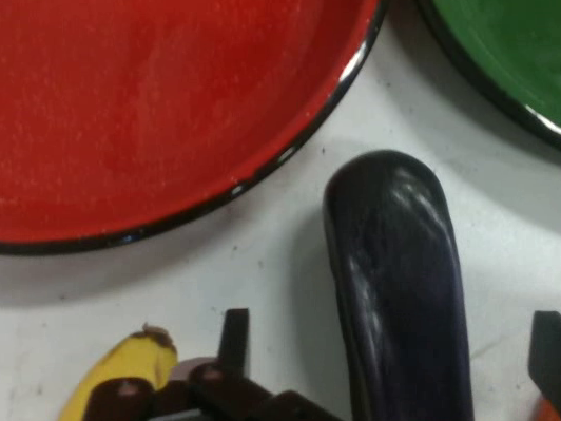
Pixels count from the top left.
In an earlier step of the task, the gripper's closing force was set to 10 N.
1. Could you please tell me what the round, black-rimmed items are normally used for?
Serving or holding food.
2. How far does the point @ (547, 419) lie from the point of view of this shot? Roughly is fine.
I'd say 21 cm.
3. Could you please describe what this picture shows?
A dark purple eggplant lies on a white surface near a red plate and a green plate with black rims, with the tip of a banana and parts of a gripper at the bottom of the view.
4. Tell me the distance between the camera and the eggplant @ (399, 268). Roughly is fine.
The eggplant @ (399, 268) sits about 19 cm away.
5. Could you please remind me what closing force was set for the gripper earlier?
The gripper's closing force was set to 10 N.
